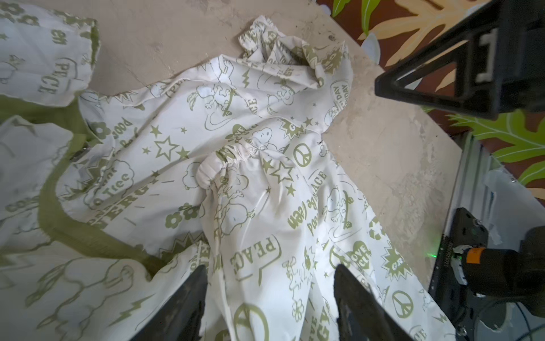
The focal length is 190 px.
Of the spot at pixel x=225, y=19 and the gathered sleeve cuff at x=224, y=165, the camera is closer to the gathered sleeve cuff at x=224, y=165.
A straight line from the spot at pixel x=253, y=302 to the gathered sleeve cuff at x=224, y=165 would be 11.7 centimetres long.
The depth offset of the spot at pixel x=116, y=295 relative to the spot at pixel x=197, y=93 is -9.6 centimetres.
